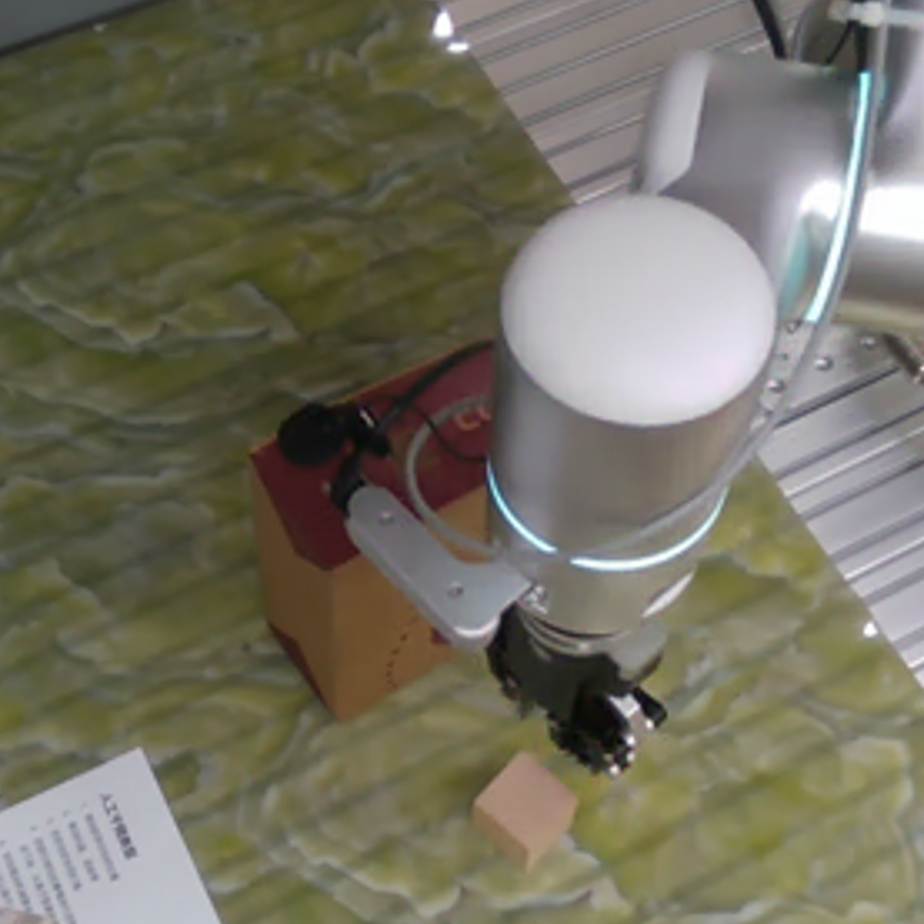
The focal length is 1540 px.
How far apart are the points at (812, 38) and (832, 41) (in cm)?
2.2
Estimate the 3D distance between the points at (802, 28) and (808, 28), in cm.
1.1
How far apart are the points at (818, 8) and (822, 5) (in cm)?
0.3
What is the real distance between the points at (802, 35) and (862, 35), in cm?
6.2
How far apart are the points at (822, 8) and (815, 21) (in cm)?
0.9
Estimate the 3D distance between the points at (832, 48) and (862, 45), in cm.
2.4
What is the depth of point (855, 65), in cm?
99.9
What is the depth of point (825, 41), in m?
1.009
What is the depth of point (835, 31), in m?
0.998
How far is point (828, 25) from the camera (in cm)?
100.4
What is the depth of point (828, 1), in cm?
101.0
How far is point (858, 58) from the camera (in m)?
0.994
